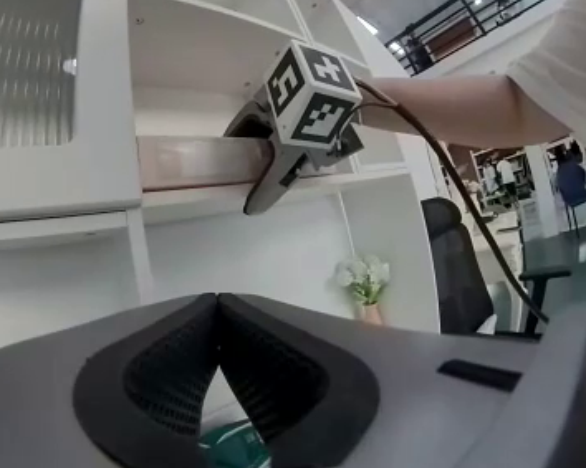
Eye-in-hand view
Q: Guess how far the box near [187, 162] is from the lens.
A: 23.1 cm.
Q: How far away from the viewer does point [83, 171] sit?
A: 15.5 cm.
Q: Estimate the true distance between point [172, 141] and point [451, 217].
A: 122.3 cm.
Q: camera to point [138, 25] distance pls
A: 24.4 cm.
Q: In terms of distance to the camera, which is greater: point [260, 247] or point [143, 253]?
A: Point [260, 247].
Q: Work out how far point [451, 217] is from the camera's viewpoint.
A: 111.3 cm.
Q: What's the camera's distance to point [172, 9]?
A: 24.2 cm.
